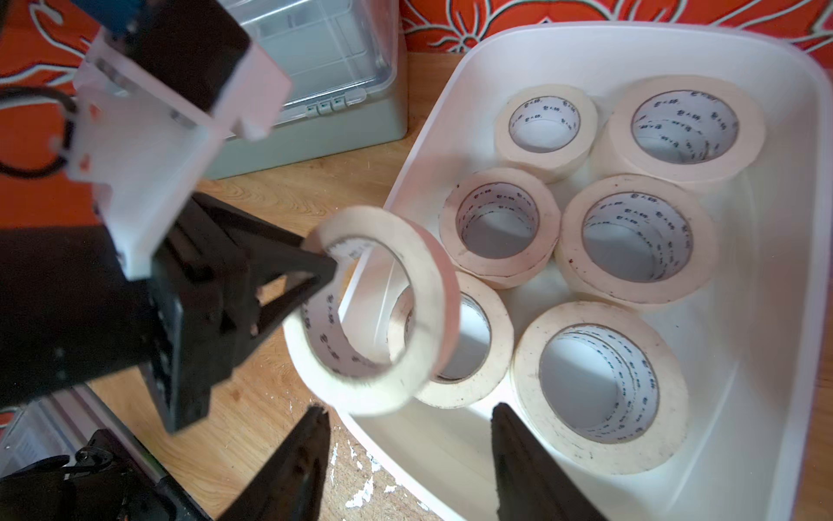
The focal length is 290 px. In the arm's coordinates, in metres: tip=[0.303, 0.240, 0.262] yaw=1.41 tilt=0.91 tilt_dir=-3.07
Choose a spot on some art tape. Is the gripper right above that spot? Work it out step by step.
Art tape: at (449, 391)
Where the gripper would land: (467, 405)
Offset right in the image ≈ -0.014 m
Offset up in the image ≈ 0.010 m
Image right, in the arm's axes = (cos(yaw), sin(yaw)) = (cos(1.41), sin(1.41)) = (0.160, 0.987)
Image up, in the arm's axes = (-sin(yaw), cos(yaw)) = (-0.987, 0.160)
Move = offset right · image right + offset up · image up = -0.014 · (0.160, 0.987) + 0.010 · (-0.987, 0.160) = (-0.012, -0.012) m
Goal = tip + move = (0.303, 0.240) + (-0.012, -0.012) = (0.291, 0.228) m
Length of the move = √((-0.012)² + (-0.012)²) = 0.017 m
Lined up (within 0.02 m)? 0.017 < 0.02, so yes
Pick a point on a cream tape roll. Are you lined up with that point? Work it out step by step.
Cream tape roll: at (594, 331)
Where the gripper would land: (467, 405)
Offset right in the image ≈ 0.112 m
Offset up in the image ≈ 0.057 m
Image right, in the arm's axes = (cos(yaw), sin(yaw)) = (cos(1.41), sin(1.41)) = (0.160, 0.987)
Image up, in the arm's axes = (-sin(yaw), cos(yaw)) = (-0.987, 0.160)
Move = offset right · image right + offset up · image up = 0.112 · (0.160, 0.987) + 0.057 · (-0.987, 0.160) = (-0.038, 0.120) m
Goal = tip + move = (0.303, 0.240) + (-0.038, 0.120) = (0.265, 0.360) m
Length of the move = √((-0.038)² + 0.120²) = 0.126 m
Lined up (within 0.02 m)? 0.126 ≥ 0.02, so no
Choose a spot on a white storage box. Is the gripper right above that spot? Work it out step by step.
White storage box: at (733, 361)
Where the gripper would land: (467, 405)
Offset right in the image ≈ 0.213 m
Offset up in the image ≈ 0.034 m
Image right, in the arm's axes = (cos(yaw), sin(yaw)) = (cos(1.41), sin(1.41)) = (0.160, 0.987)
Image up, in the arm's axes = (-sin(yaw), cos(yaw)) = (-0.987, 0.160)
Move = offset right · image right + offset up · image up = 0.213 · (0.160, 0.987) + 0.034 · (-0.987, 0.160) = (0.001, 0.216) m
Goal = tip + move = (0.303, 0.240) + (0.001, 0.216) = (0.304, 0.456) m
Length of the move = √(0.001² + 0.216²) = 0.216 m
Lined up (within 0.02 m)? 0.216 ≥ 0.02, so no
